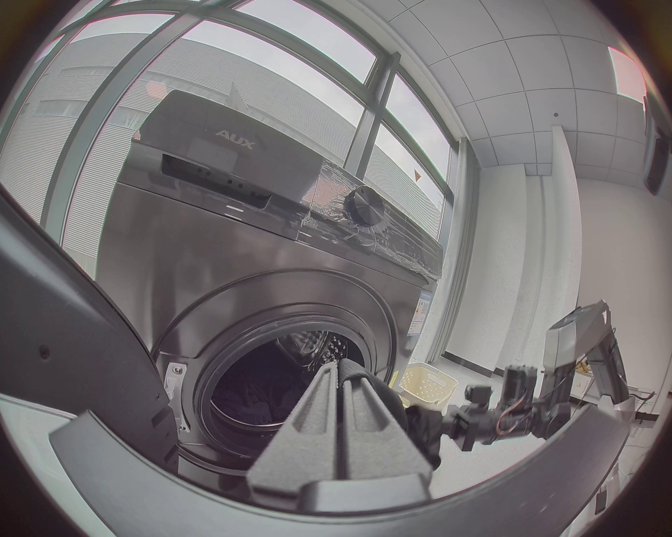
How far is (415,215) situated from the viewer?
1587 mm

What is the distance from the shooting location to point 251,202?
173 millimetres

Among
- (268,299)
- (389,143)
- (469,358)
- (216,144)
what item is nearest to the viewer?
(216,144)

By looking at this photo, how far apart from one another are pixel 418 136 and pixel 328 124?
1.032 metres

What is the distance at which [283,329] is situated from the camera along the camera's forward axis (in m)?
0.220

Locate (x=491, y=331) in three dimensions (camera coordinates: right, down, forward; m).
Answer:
(1.873, 0.766, 1.686)

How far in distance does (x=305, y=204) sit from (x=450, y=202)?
2.269 metres

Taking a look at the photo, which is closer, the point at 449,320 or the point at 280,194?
the point at 280,194

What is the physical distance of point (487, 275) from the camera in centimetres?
186.7

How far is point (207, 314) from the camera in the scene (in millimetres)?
170

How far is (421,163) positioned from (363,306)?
5.911ft

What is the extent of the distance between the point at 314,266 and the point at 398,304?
0.197 m

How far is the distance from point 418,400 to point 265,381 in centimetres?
53.1

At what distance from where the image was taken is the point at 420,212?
1.629 meters

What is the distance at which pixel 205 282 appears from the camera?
0.163 meters

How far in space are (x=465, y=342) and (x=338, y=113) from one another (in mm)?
2733

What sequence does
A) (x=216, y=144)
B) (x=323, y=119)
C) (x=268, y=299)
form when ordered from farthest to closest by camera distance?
(x=323, y=119), (x=268, y=299), (x=216, y=144)

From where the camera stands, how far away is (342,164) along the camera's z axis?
3.595ft

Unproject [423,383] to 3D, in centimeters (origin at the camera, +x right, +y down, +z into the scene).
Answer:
(47.6, 62.8, 82.1)

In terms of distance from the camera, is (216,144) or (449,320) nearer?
(216,144)

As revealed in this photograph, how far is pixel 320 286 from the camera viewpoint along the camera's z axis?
0.794ft

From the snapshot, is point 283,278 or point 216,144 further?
point 283,278

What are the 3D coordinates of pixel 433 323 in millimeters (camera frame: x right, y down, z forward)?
(1031, 586, 1731)
